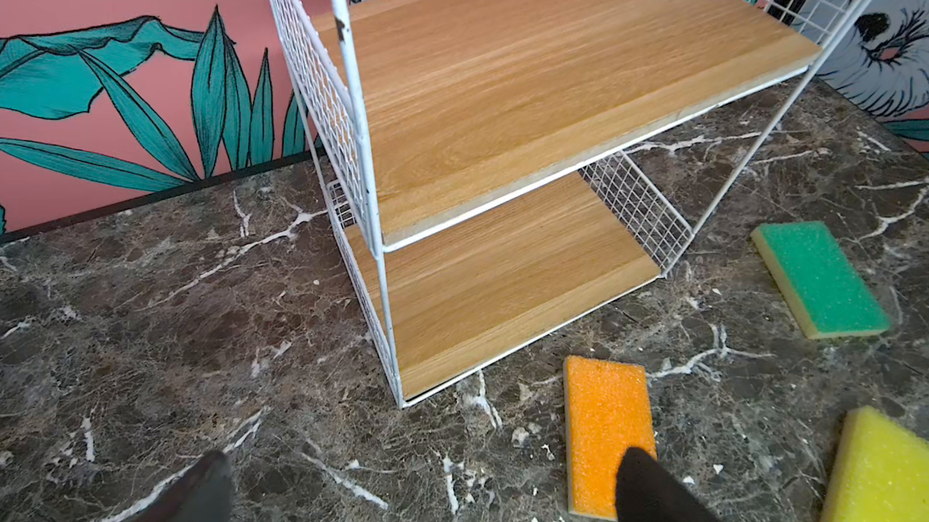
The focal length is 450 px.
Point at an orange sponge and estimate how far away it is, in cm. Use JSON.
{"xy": [607, 398], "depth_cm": 38.8}
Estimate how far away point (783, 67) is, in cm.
27.0
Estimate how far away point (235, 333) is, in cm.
45.3
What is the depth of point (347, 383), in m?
0.423
